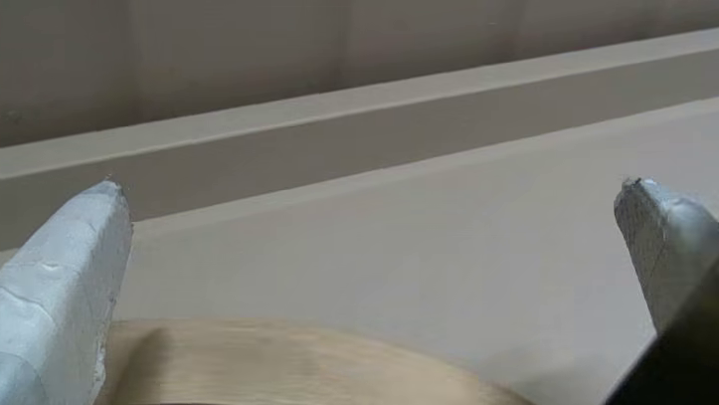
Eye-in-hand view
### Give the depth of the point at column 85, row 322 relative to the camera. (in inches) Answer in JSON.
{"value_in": 3.6}

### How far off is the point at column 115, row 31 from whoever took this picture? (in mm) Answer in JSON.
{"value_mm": 204}

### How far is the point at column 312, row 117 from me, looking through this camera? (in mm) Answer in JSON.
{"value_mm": 216}

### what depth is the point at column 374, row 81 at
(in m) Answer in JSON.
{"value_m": 0.259}

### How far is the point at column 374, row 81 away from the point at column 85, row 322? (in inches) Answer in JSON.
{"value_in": 7.3}

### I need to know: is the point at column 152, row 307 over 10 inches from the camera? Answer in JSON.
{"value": false}

